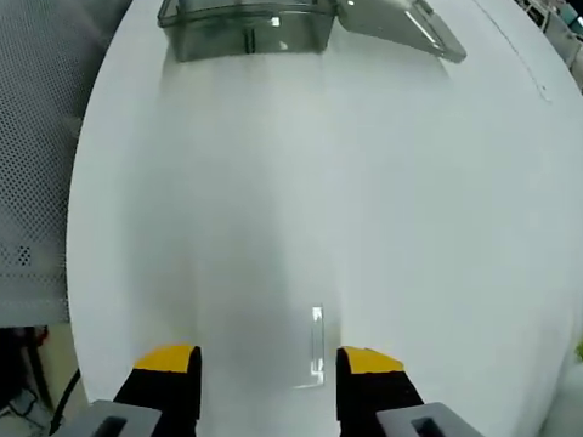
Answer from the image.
please estimate depth for the spot at pixel [456, 283]
Give it in millimetres. Format: JSON
Answer:
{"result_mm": 135}
Out of the spot at pixel [400, 189] and the spot at pixel [345, 51], which one is the farther away? Format: JSON
Answer:
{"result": "spot at pixel [345, 51]"}
does the spot at pixel [122, 77] sit closer to the lens than the spot at pixel [95, 386] does
Format: JSON
Answer:
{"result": false}
Range to the box at [245, 40]? Give it in millimetres. Format: JSON
Answer:
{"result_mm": 139}
Please compute the straight-line distance between the box at [245, 40] and the spot at pixel [95, 386]. Give it in millimetres. Format: JSON
Answer:
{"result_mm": 247}
Checking: how far is the spot at pixel [122, 77] from the spot at pixel [81, 298]? Give it in millimetres. Format: JSON
Answer:
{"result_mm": 165}
